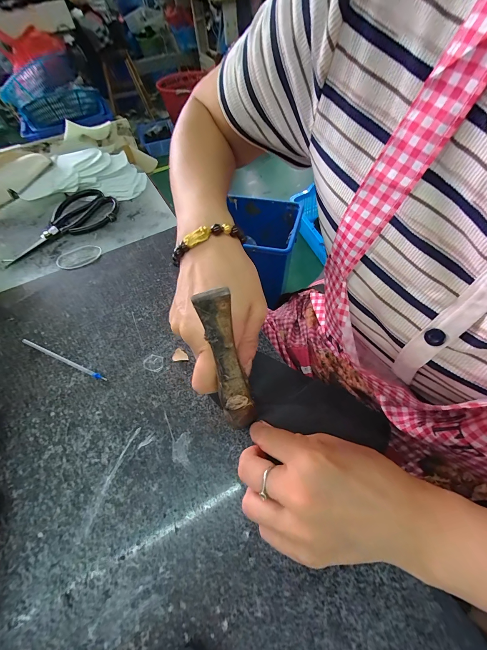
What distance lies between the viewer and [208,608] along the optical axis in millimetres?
180

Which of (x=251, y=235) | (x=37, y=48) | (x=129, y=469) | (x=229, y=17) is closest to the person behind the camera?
(x=129, y=469)

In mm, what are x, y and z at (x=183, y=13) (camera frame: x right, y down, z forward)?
(-414, -2152, 1815)

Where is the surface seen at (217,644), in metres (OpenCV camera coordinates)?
(-0.017, 0.208, 0.171)

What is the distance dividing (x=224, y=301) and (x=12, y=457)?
259 millimetres

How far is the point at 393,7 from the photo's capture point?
0.461 feet

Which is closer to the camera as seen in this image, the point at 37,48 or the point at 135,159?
the point at 135,159

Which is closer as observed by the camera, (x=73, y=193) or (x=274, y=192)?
(x=73, y=193)

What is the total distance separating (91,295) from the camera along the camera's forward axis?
347 mm

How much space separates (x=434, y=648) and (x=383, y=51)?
0.363m

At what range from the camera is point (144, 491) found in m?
0.221

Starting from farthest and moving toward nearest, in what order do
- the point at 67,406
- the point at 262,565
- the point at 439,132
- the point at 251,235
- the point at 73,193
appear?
the point at 251,235, the point at 73,193, the point at 67,406, the point at 262,565, the point at 439,132

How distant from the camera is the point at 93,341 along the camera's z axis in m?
0.307

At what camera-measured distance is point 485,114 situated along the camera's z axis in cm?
13.1

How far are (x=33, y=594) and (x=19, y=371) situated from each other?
0.200 meters

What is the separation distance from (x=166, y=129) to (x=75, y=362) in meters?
2.335

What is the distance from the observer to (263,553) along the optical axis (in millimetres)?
195

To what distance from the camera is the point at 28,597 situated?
18.8 centimetres

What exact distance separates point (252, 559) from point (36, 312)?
0.359 m

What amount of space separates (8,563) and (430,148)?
15.93 inches

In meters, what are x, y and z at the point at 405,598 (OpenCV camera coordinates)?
(0.110, 0.185, 0.178)

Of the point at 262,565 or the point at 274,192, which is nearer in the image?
the point at 262,565

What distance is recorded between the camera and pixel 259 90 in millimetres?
215
